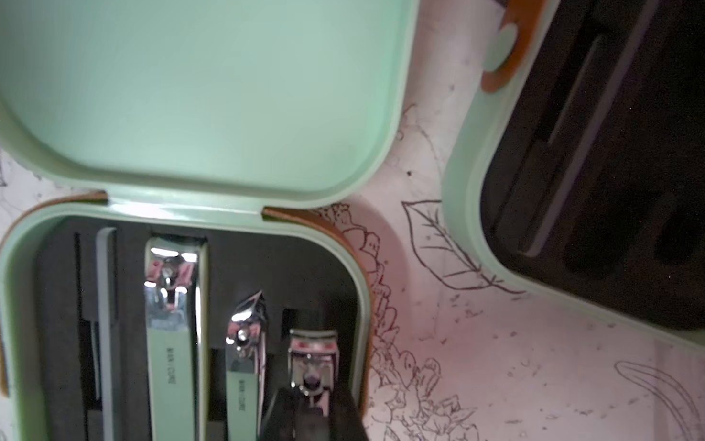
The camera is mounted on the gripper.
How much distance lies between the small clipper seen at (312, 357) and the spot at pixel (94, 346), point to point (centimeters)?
roughly 7.1 cm
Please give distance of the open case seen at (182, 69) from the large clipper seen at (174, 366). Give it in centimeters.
roughly 8.2 cm
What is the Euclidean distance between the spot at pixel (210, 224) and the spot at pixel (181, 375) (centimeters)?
roughly 4.8 cm
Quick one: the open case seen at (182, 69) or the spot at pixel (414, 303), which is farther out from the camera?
the spot at pixel (414, 303)
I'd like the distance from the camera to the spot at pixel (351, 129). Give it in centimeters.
roughly 9.2 cm
